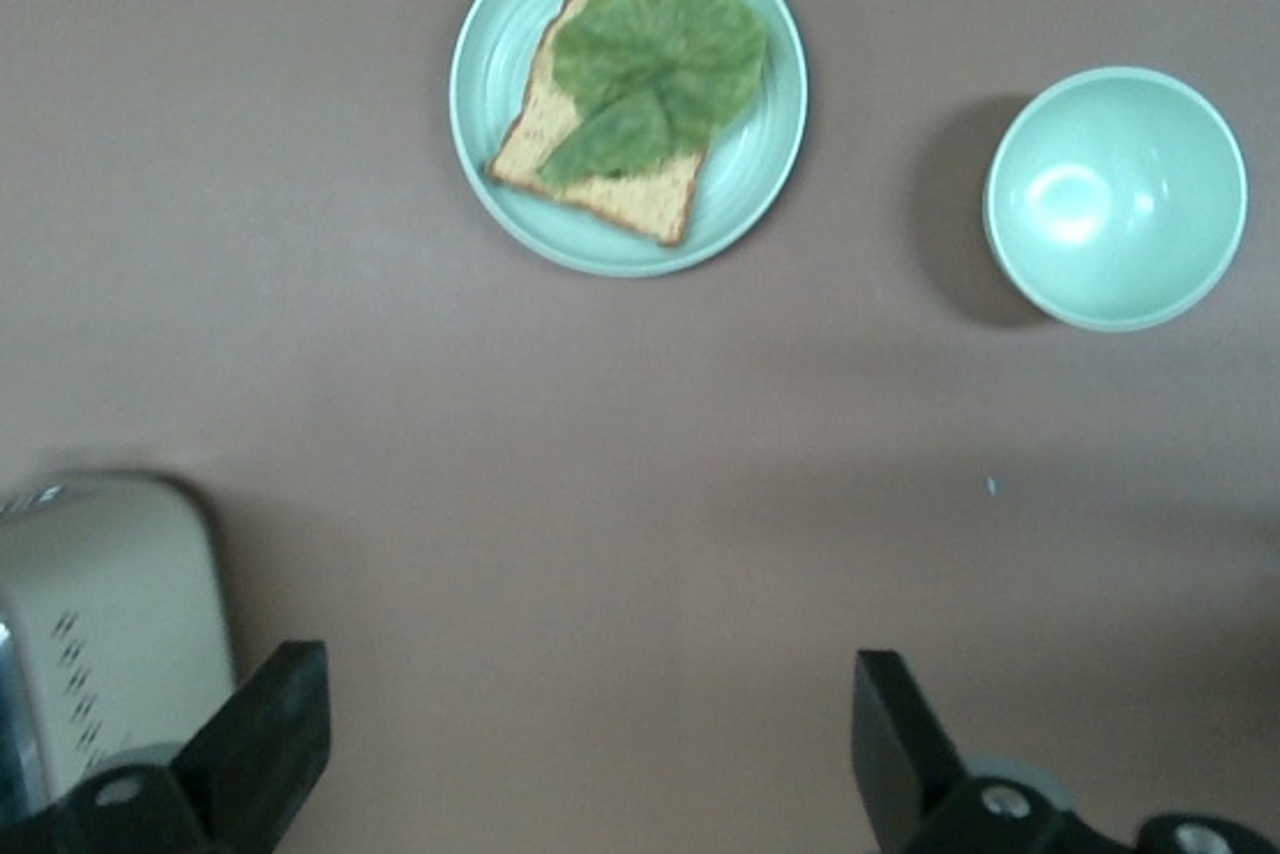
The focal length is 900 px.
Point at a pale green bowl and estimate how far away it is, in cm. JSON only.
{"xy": [1115, 197], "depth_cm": 50.4}
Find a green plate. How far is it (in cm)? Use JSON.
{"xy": [508, 17], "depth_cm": 50.6}
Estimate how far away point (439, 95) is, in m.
0.52
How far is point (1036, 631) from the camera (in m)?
0.54
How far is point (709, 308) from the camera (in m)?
0.53
